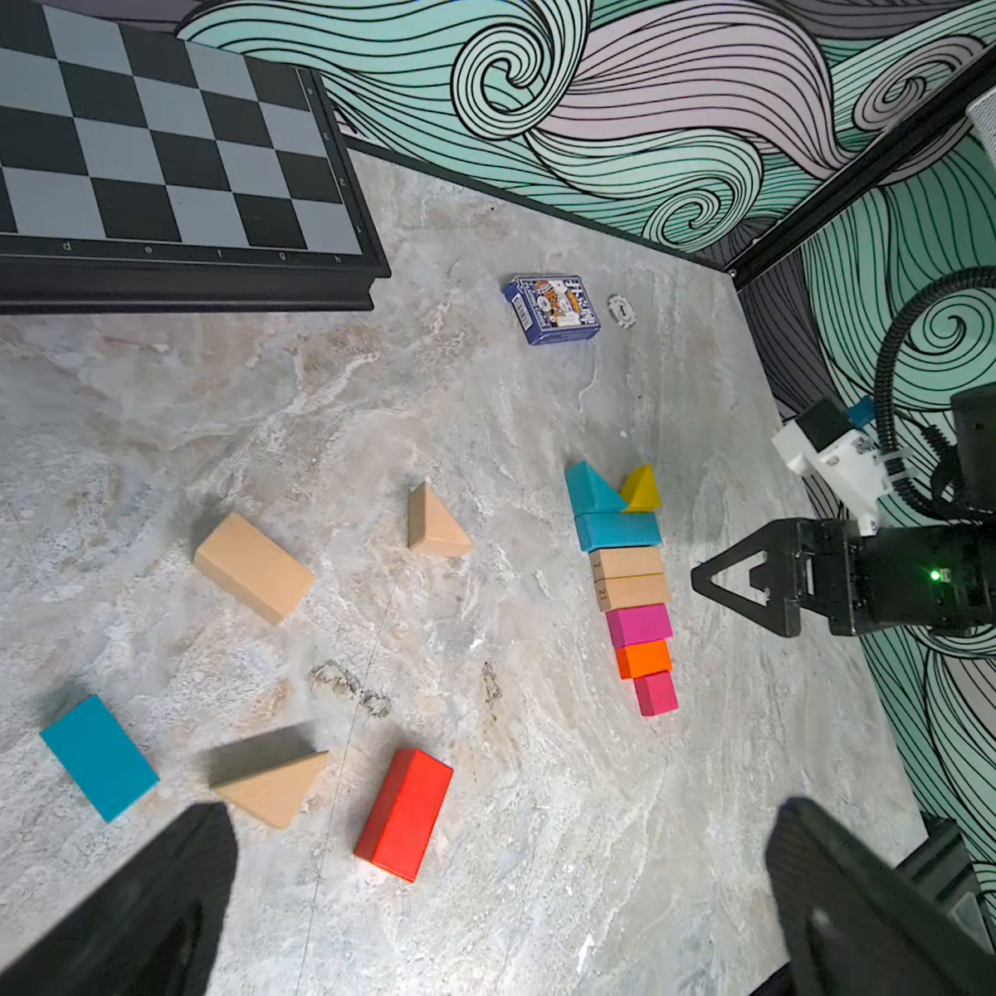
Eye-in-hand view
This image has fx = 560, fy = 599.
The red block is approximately 3.6 cm in width.
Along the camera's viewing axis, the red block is 31.3 cm out.
